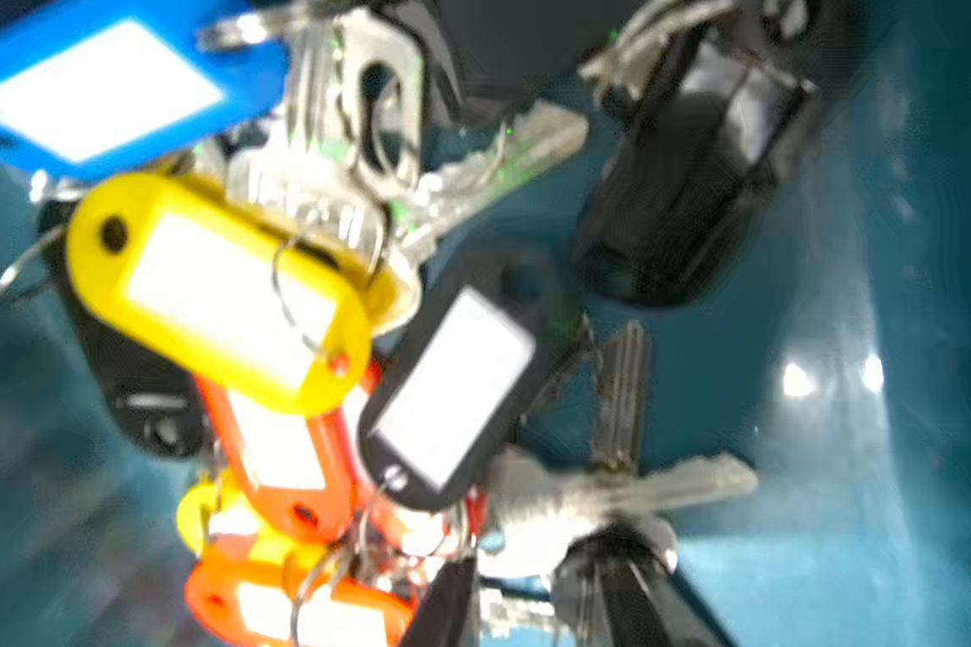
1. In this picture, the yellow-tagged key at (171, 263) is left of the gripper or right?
left
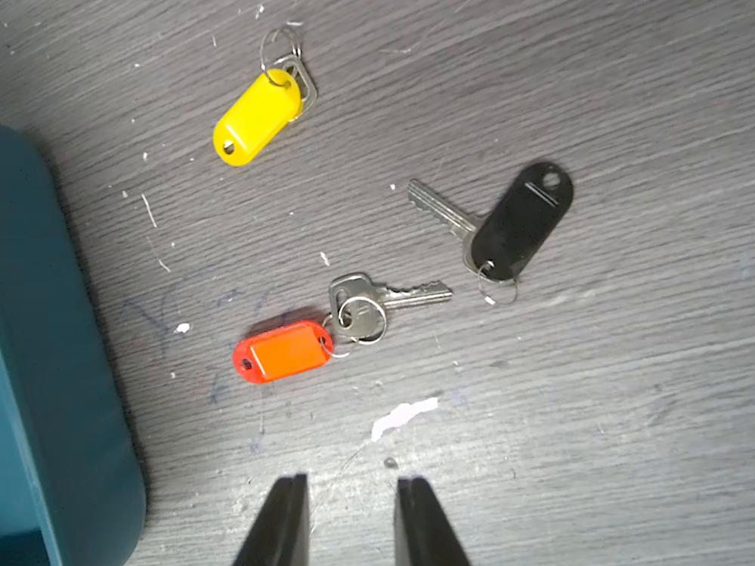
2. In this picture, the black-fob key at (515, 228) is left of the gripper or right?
right
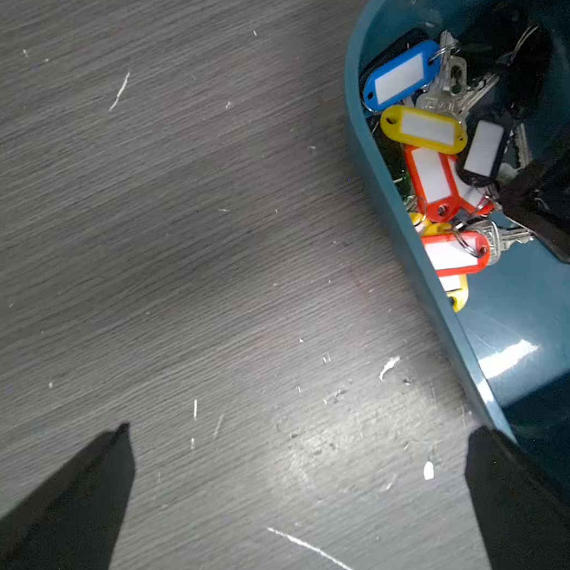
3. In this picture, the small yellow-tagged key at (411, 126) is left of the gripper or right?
right
